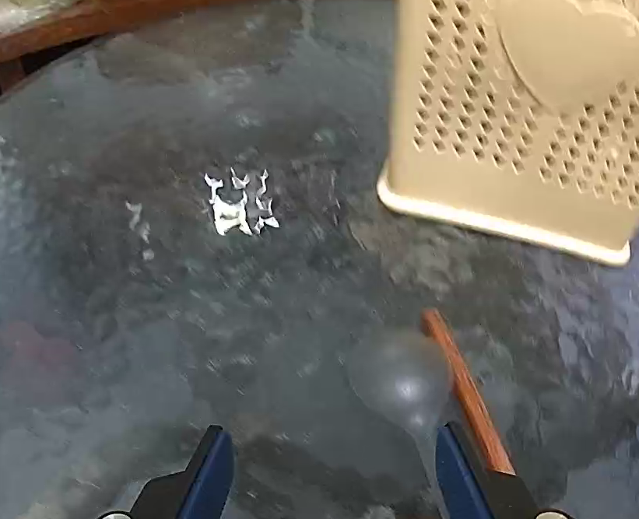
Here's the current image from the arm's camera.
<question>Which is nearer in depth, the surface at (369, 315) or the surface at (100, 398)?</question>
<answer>the surface at (100, 398)</answer>
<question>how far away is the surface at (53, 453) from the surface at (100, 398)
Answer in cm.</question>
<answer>2.8 cm</answer>
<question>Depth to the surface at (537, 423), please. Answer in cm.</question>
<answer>15.1 cm</answer>
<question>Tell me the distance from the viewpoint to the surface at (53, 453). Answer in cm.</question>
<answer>14.1 cm</answer>
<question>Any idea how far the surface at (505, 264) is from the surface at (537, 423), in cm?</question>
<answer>8.0 cm</answer>
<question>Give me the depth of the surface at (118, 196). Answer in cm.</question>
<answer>24.3 cm</answer>
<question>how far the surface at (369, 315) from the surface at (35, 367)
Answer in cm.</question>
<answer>13.9 cm</answer>
